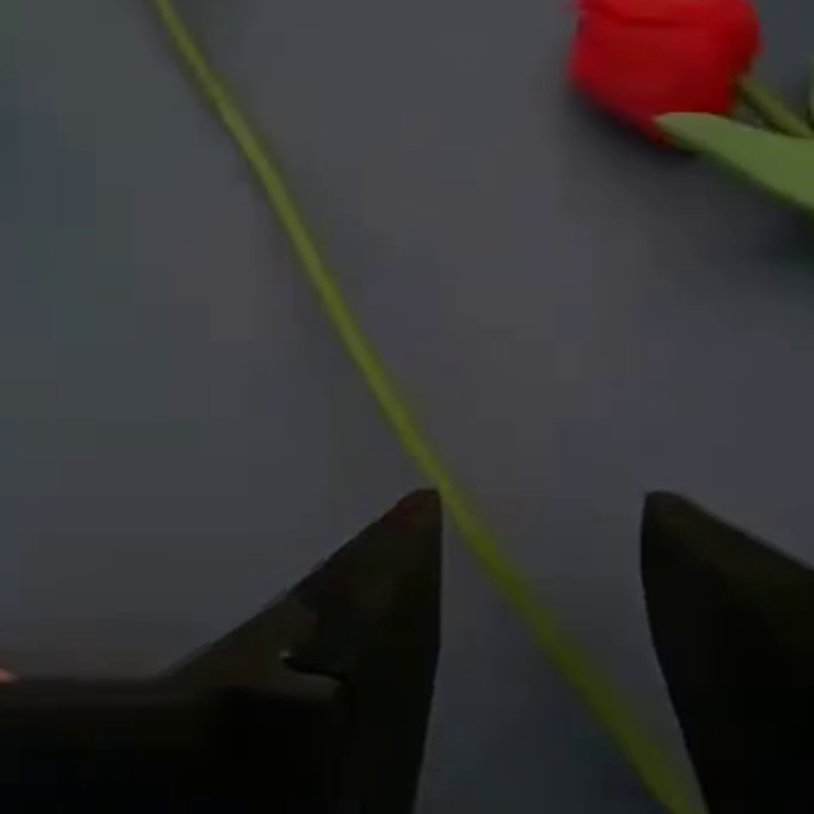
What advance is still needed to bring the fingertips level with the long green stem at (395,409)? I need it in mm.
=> About 43 mm.
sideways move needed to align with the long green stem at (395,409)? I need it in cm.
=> Left by 2.7 cm.
